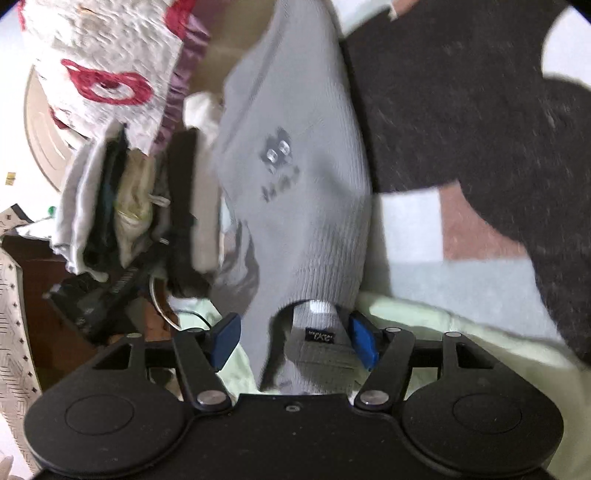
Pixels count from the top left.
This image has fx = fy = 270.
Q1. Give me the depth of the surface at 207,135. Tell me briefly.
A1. Roughly 0.495 m from the viewpoint.

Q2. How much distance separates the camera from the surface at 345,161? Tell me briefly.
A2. Roughly 0.173 m.

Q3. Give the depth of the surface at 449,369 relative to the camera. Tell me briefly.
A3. Looks like 0.064 m.

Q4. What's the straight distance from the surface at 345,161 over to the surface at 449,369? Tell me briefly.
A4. Approximately 0.144 m.

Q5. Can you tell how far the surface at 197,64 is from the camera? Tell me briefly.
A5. 0.417 m, roughly.

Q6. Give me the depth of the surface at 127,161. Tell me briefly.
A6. I'd estimate 0.432 m.

